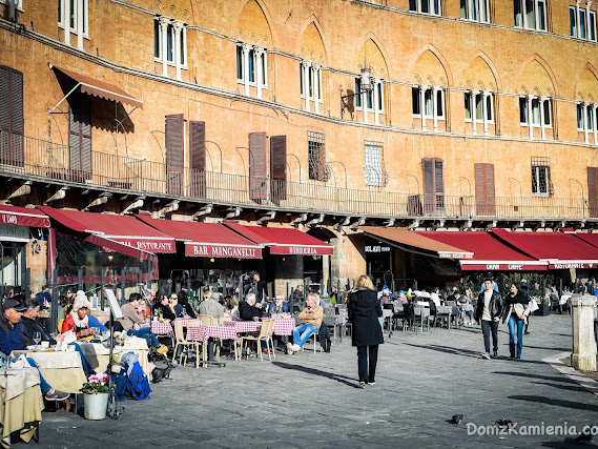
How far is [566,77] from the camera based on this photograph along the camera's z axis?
39429 mm

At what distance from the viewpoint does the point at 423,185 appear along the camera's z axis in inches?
1383

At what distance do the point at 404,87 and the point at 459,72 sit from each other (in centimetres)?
317

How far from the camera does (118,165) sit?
2394 cm

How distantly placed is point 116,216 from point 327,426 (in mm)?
15406

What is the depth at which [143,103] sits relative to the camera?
979 inches

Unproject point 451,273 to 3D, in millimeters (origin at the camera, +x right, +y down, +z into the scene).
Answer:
(6320, 2049, 34058)

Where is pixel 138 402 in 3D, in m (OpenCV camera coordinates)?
(-2.15, 2.37, 10.96)

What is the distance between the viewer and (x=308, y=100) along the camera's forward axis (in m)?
31.8

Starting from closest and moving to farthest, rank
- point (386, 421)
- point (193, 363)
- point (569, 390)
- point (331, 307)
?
point (386, 421) → point (569, 390) → point (193, 363) → point (331, 307)

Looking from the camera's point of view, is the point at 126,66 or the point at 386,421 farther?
the point at 126,66

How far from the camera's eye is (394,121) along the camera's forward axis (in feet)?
114

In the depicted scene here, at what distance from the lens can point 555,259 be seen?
3424 cm

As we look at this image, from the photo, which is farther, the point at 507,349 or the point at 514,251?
the point at 514,251

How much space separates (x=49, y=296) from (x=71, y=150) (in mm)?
5056

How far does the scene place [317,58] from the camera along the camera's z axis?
3231 cm

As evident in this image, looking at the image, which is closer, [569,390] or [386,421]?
[386,421]

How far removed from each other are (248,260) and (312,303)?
11577 millimetres

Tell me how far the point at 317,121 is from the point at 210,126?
5.63m

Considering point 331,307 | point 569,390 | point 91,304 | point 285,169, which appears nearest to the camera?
point 569,390

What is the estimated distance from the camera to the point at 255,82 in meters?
29.7

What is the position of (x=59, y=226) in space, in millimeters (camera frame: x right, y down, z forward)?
(-6141, 54, 21051)

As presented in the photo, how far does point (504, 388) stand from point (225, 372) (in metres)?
4.77
